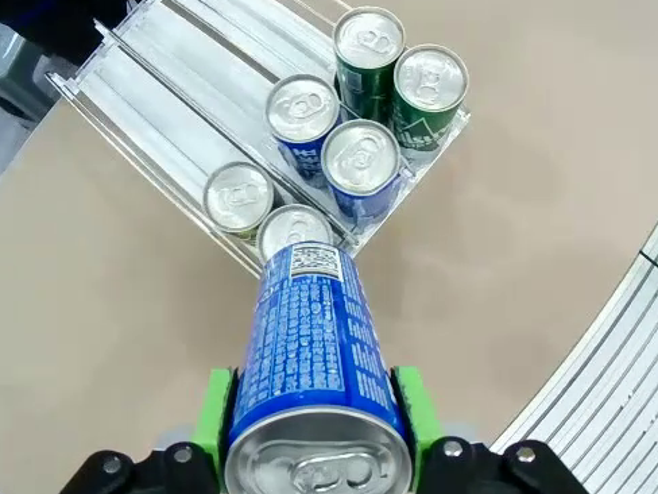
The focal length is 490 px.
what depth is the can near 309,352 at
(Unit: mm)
The z-distance from the camera to the can near 309,352 is 129 mm.
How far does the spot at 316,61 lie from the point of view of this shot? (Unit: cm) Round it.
The z-distance from the camera to the spot at 316,61 is 47 cm.
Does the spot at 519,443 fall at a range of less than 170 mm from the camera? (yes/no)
yes
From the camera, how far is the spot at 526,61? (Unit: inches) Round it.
The spot at 526,61 sits 18 in from the camera.
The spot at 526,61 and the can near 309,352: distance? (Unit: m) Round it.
In the real scene, the spot at 526,61 and the can near 309,352 are separated by 0.45 m, point to point.
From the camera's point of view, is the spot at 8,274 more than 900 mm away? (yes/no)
no
